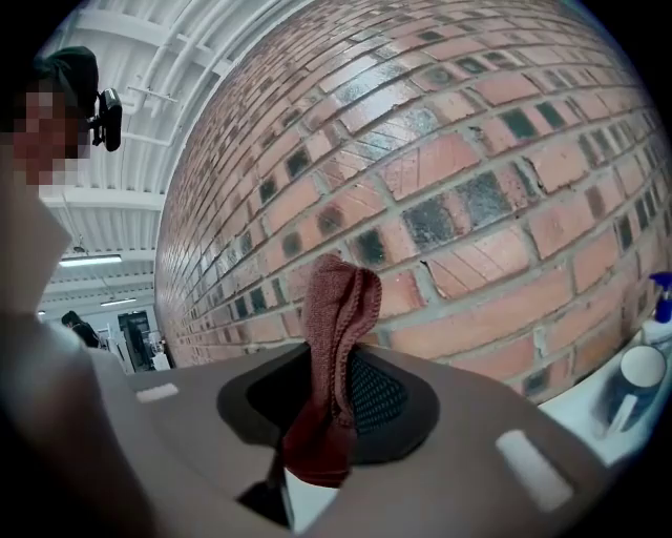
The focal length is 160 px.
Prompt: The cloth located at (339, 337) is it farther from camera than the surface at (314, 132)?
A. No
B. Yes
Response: A

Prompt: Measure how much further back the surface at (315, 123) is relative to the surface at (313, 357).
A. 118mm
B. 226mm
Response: A

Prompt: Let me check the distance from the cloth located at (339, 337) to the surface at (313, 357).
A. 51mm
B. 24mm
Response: B

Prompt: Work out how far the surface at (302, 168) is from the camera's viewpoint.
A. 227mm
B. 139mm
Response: A

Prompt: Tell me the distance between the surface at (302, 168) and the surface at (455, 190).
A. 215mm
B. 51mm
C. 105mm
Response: A

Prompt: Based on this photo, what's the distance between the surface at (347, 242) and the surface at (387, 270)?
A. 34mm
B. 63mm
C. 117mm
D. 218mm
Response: B

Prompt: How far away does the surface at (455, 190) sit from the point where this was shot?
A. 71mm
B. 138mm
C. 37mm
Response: B

